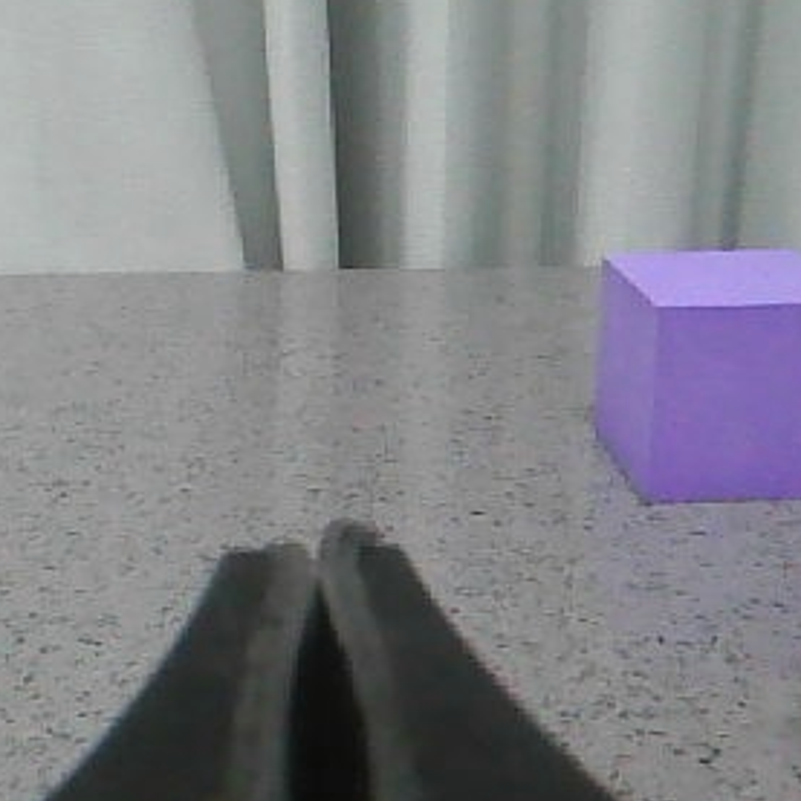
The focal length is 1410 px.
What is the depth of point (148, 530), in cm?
39.9
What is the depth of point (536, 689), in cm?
31.8
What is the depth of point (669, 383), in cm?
40.1
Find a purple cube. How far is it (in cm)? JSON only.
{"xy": [733, 348], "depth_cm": 39.8}
